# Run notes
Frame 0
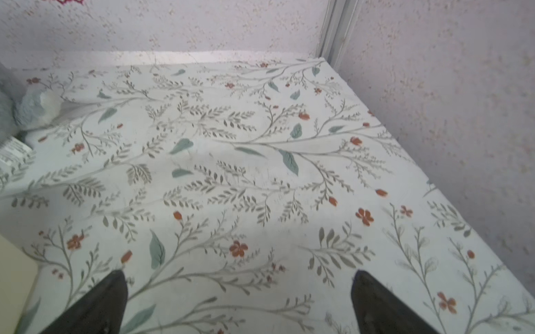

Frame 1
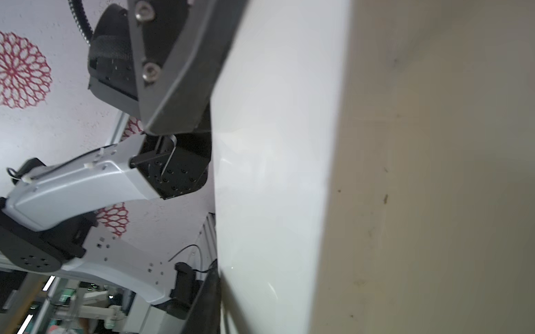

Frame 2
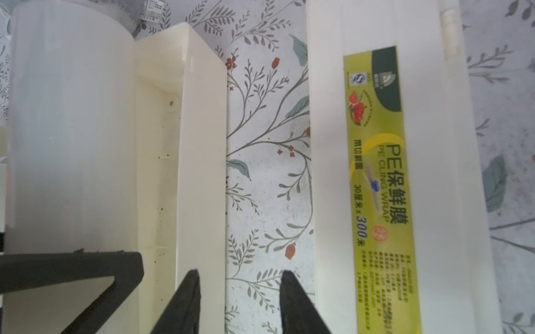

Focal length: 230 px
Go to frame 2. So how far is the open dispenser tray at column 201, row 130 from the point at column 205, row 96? approximately 3.0 cm
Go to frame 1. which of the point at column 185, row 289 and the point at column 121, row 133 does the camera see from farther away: the point at column 121, row 133
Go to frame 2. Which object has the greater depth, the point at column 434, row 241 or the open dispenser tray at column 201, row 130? the open dispenser tray at column 201, row 130
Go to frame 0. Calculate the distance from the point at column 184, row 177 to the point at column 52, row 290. approximately 13.2 cm
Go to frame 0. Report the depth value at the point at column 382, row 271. approximately 21.1 cm
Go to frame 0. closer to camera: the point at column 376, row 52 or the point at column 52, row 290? the point at column 52, row 290
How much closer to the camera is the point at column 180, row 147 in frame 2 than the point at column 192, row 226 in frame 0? 4.7 cm
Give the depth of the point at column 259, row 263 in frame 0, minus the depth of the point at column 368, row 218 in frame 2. 5.2 cm
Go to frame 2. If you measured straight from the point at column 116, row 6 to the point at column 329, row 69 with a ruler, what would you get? approximately 25.4 cm
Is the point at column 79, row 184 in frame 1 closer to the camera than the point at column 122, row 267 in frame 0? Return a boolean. false
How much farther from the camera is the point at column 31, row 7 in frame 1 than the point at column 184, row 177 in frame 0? 23.9 cm
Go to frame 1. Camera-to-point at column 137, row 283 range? approximately 42.3 cm
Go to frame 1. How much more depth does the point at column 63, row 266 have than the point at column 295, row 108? approximately 29.6 cm
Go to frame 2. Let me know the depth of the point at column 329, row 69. approximately 16.0 cm
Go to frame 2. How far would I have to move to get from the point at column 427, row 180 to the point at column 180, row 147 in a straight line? approximately 15.2 cm
